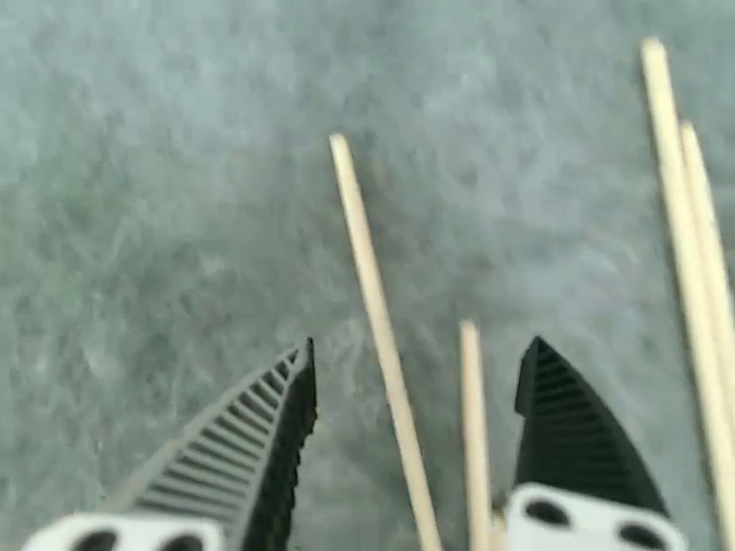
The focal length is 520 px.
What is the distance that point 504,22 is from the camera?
4.71 inches

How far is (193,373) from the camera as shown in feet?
0.425

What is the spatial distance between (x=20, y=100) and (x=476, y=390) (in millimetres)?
132

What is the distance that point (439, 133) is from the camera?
122mm

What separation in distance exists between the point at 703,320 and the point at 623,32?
67 millimetres

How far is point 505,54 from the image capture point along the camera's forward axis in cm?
12.0

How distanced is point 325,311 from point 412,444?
38 millimetres

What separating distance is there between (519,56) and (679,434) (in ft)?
0.312

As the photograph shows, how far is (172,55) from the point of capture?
4.94 inches

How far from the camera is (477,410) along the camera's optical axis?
126 millimetres

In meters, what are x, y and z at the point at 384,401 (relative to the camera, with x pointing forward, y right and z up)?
(0.127, 0.007, -0.032)

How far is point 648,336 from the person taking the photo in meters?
0.122

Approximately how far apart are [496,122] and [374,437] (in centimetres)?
8.0

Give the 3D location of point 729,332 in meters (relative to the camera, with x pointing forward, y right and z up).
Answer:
(0.118, 0.085, -0.014)

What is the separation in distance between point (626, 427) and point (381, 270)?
68 millimetres

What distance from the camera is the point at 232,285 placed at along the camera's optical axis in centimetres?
12.8

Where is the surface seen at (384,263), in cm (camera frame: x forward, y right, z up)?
(12.5, 0.7, 0.2)

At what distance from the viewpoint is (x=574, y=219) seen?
121mm
